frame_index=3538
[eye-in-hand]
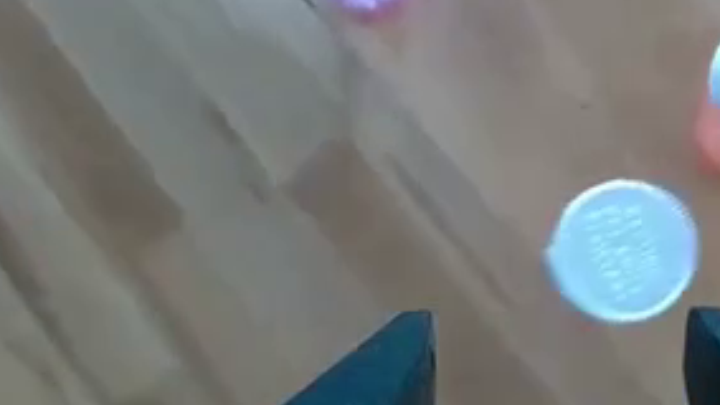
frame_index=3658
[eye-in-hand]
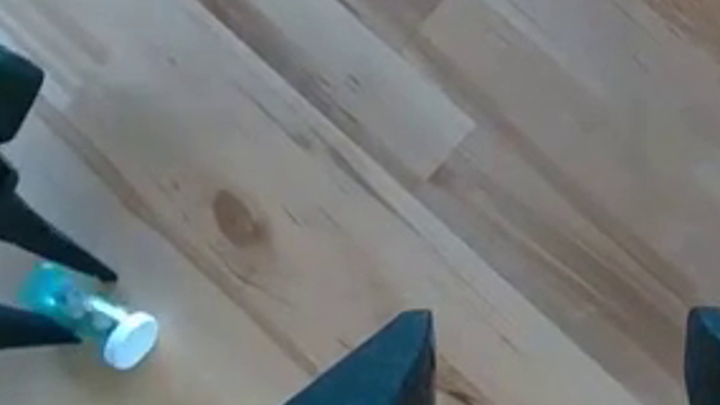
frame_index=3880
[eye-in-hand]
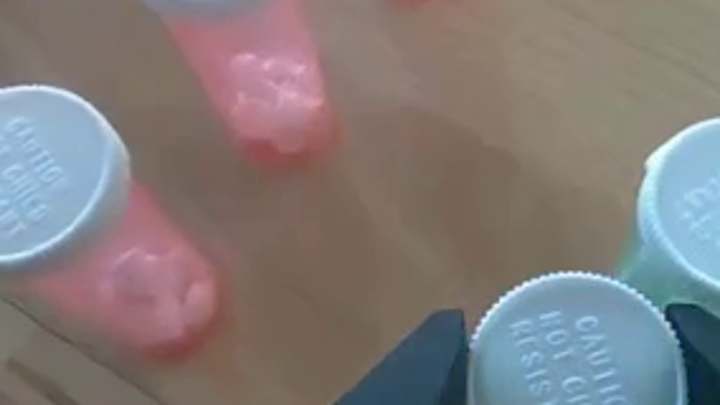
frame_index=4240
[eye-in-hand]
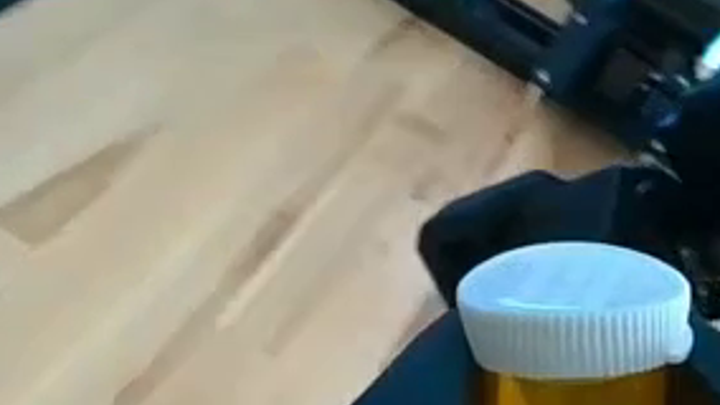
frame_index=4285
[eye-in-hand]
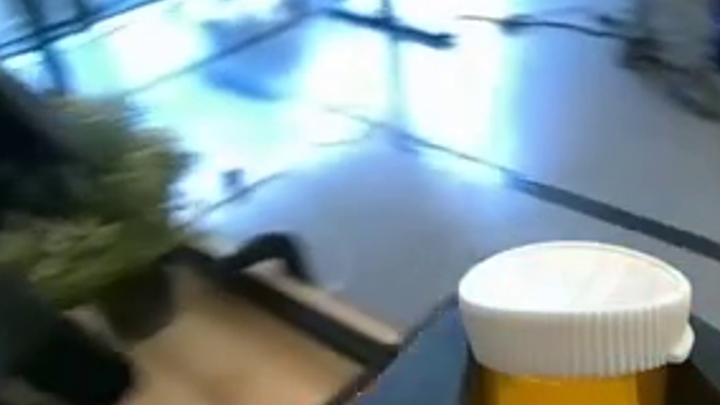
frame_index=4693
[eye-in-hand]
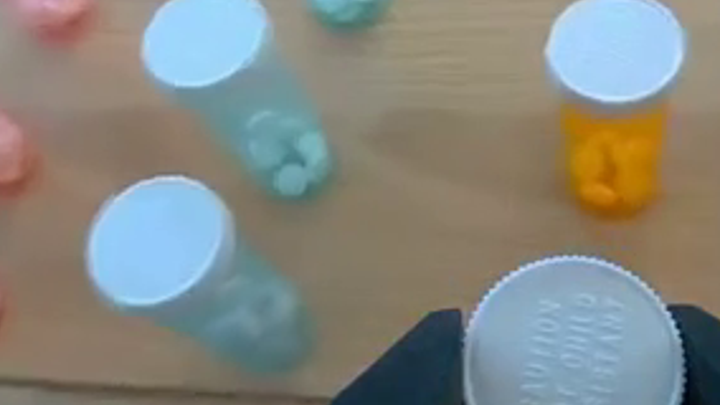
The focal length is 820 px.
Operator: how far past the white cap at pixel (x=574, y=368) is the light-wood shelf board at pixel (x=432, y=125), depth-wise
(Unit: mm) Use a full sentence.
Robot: Behind the white cap at pixel (x=574, y=368), at a greater camera distance, sits the light-wood shelf board at pixel (x=432, y=125), by 138 millimetres.
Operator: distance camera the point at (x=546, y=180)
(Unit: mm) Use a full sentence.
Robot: Measured from the camera, the point at (x=546, y=180) is 216 millimetres away.
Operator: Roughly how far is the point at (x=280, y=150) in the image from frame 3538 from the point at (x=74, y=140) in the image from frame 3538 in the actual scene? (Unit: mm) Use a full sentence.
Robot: The estimated distance from the point at (x=74, y=140) in the image from frame 3538 to the point at (x=280, y=150) in the image from frame 3538 is 102 millimetres.
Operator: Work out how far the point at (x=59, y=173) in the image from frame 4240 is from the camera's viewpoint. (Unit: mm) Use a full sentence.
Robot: In camera coordinates, the point at (x=59, y=173) in the image from frame 4240 has a depth of 480 millimetres.
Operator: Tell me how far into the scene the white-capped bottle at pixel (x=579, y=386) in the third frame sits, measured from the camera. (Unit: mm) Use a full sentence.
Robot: The depth of the white-capped bottle at pixel (x=579, y=386) in the third frame is 90 millimetres.
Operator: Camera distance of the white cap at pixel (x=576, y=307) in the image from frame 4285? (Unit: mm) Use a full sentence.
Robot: The distance from the camera to the white cap at pixel (x=576, y=307) in the image from frame 4285 is 84 millimetres.
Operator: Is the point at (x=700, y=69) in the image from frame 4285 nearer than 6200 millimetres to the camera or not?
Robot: yes
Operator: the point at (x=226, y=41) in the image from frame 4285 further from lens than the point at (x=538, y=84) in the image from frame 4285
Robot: yes
